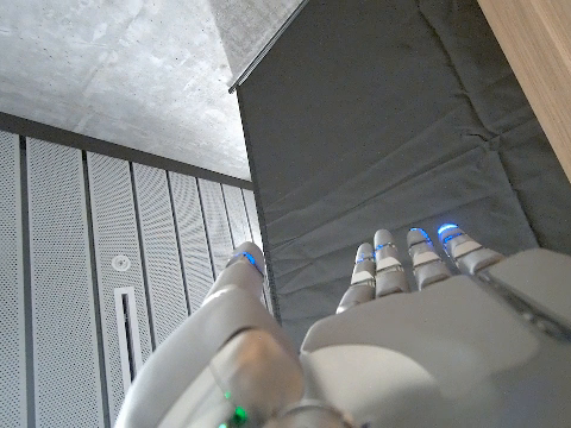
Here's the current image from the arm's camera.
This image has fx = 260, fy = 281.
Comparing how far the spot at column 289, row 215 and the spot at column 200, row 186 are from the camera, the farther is the spot at column 200, row 186.
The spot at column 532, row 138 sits 0.490 metres from the camera.
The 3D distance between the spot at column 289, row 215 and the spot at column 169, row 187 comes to 0.990 metres.
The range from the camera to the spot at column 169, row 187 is 1.657 metres.
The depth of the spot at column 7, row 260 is 1.069 metres.
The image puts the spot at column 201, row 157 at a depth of 1.781 metres.
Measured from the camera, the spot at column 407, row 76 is 0.699 metres away.
